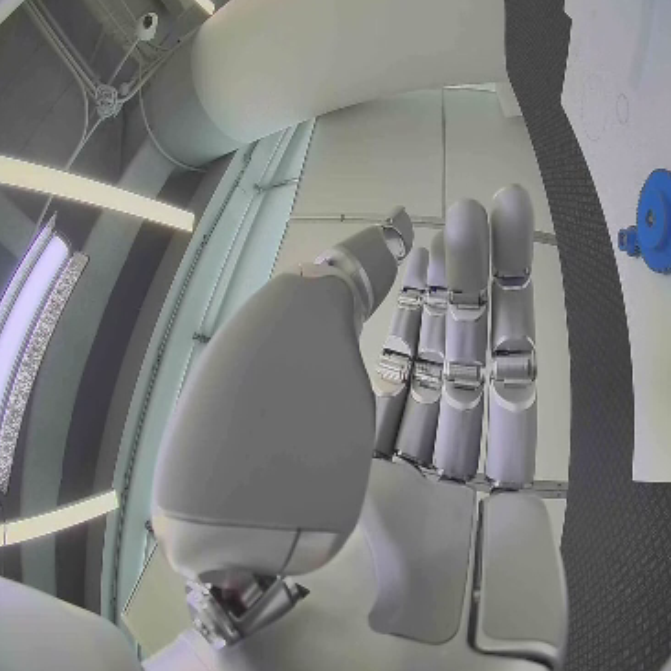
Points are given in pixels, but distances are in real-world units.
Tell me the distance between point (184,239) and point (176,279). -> 0.25 metres.
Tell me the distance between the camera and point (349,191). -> 1.34 metres.
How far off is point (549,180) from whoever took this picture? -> 0.29 metres.
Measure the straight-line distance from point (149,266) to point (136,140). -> 0.77 metres.
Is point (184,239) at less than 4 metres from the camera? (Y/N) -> Y.
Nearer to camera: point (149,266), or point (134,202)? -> Point (134,202).
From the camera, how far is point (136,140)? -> 1.26 metres.
